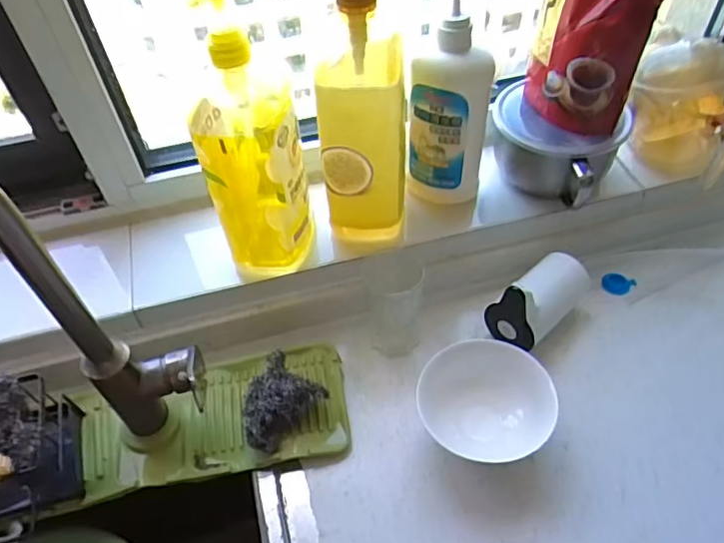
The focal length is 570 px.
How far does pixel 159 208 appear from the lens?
706mm

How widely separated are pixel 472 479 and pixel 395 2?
0.465 meters

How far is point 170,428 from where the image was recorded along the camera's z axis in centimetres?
58.5

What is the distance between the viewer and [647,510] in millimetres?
527

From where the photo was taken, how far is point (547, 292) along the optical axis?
0.606 meters

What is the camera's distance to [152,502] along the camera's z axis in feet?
2.543

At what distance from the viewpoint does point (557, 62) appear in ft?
1.917

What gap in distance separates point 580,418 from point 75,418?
0.522 m

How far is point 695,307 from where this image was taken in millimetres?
660

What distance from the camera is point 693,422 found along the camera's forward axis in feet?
1.910

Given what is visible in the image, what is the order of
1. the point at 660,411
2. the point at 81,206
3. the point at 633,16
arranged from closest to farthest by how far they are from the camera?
the point at 633,16 → the point at 660,411 → the point at 81,206

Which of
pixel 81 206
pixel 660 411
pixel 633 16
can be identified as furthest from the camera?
pixel 81 206

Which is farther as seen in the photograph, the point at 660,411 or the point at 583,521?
the point at 660,411

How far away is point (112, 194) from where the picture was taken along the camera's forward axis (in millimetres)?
656

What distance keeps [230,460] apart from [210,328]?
0.151m

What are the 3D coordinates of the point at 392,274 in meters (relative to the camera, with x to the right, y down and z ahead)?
(0.033, 0.004, 0.610)

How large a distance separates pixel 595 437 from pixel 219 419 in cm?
38.6

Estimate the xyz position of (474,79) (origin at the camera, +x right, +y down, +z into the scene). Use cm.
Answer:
(10.9, -18.5, 56.4)

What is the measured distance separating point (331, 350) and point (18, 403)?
29.8 cm

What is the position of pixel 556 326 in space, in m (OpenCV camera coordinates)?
(0.217, 0.062, 0.636)

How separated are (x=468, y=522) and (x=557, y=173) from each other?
0.384 meters

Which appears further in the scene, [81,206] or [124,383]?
[81,206]

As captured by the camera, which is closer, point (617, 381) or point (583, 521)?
point (583, 521)
